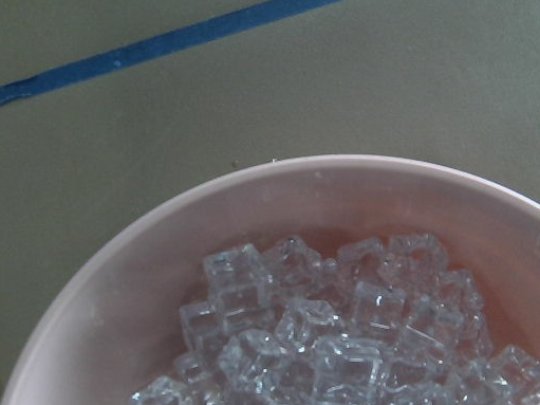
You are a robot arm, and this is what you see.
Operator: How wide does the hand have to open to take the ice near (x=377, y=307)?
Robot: About 1.9 centimetres.
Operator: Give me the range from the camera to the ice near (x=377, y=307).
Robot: About 18.6 centimetres.
